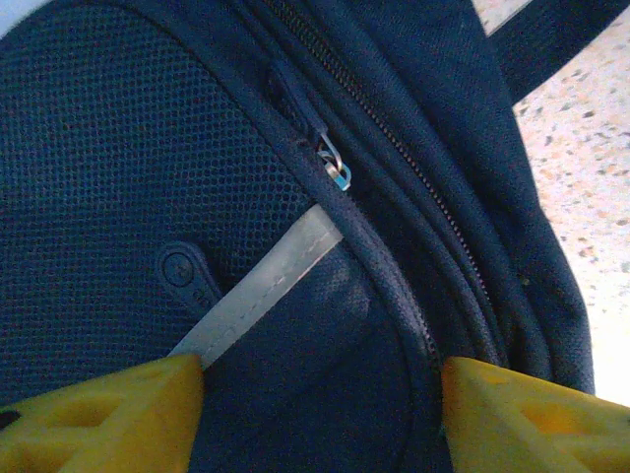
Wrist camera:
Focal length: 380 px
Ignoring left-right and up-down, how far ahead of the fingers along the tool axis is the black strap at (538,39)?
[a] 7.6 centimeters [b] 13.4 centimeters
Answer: a
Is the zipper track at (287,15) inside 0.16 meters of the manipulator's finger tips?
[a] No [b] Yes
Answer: b
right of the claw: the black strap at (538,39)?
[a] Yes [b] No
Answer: a
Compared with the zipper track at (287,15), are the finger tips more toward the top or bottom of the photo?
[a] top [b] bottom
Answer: b
